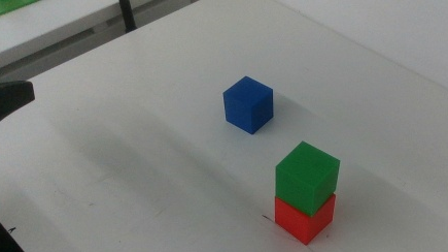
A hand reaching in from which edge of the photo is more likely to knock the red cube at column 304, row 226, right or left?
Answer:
Right
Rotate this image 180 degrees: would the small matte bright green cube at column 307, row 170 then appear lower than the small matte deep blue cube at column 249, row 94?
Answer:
No
